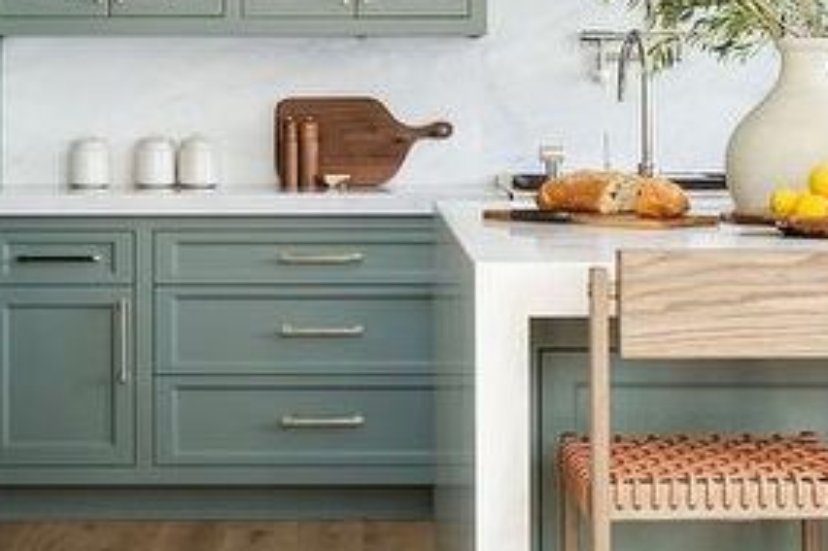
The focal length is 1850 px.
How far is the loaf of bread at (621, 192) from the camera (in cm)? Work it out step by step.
Edge pixels: (538, 192), (689, 201)
Actual size ≈ 26.6 cm
Apparent size = sqrt((689 - 538)^2 + (201 - 192)^2) = 151 px
Distance from the camera = focal length * actual size / apparent size = 1850 * 26.6 / 151 = 325.9 cm
